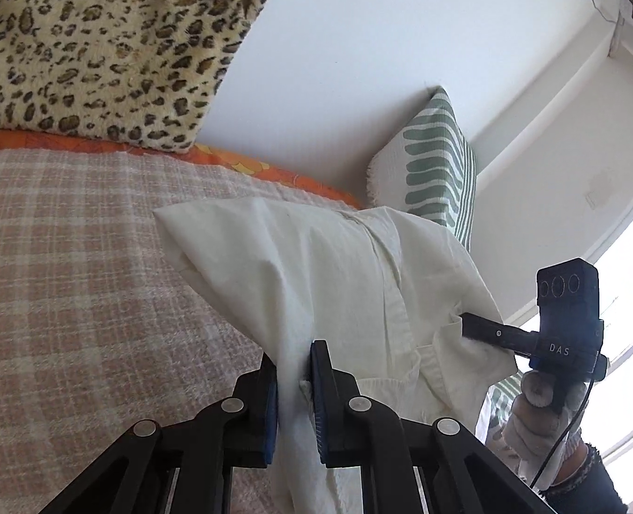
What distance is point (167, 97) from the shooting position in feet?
0.837

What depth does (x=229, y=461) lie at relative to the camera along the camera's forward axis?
61 millimetres

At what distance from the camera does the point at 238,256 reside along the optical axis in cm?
11.8

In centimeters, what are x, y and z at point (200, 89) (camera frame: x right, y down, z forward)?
(-13.2, -20.0, 27.6)

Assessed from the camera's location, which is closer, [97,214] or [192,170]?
[97,214]

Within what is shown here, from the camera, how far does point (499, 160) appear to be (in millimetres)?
1003

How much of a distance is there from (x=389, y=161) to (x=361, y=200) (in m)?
0.144

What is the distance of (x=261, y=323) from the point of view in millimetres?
110

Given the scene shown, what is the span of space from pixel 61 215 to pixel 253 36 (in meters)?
0.356

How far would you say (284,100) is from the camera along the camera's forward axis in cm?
45.6

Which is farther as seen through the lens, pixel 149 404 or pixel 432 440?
pixel 149 404

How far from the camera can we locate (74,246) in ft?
0.507

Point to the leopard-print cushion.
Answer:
(91, 54)

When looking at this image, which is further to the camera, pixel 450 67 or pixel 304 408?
pixel 450 67

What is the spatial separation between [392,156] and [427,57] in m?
0.278

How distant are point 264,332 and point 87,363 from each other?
11.7 cm

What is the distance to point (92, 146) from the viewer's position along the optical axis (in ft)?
0.723

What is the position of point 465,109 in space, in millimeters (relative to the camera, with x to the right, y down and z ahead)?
(492, -489, 757)

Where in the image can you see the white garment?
(325,273)
